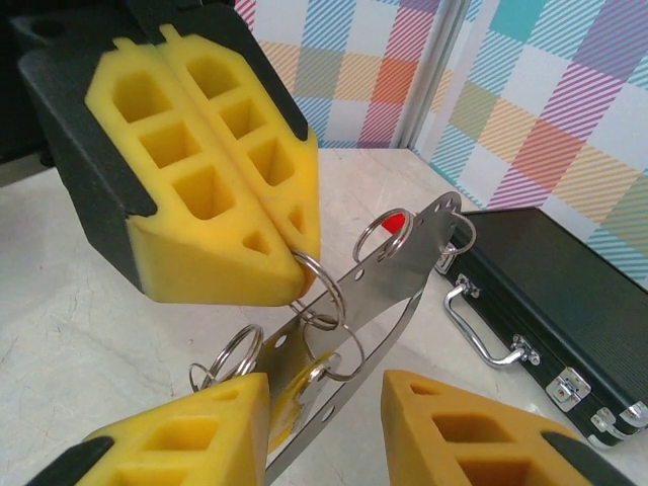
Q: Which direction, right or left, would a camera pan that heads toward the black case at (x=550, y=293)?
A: right
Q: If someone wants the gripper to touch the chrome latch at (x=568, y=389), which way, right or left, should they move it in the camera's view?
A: right
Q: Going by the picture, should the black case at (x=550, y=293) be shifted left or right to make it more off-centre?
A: right
